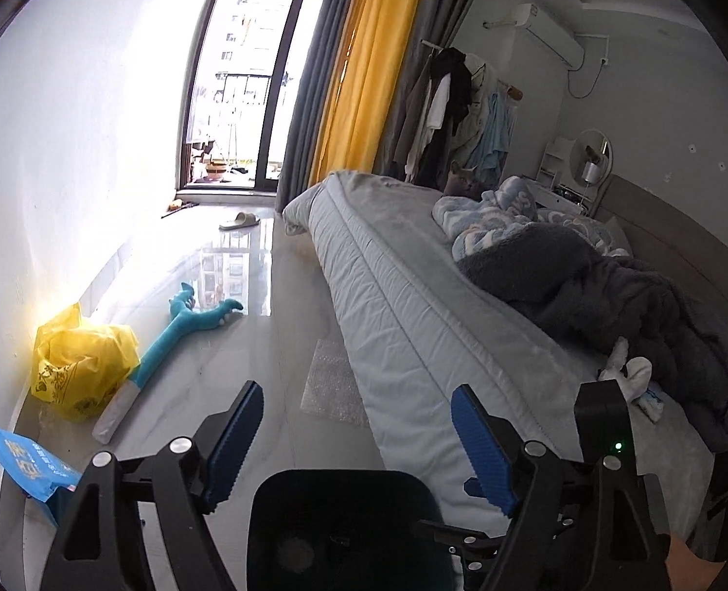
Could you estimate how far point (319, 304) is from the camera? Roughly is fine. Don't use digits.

one hundred nine centimetres

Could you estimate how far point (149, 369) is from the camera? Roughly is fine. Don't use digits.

sixty-one centimetres

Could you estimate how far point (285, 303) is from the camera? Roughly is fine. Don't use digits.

one hundred five centimetres

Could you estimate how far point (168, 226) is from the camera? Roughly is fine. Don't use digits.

one hundred thirty-seven centimetres

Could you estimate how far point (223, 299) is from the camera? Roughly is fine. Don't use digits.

ninety-eight centimetres

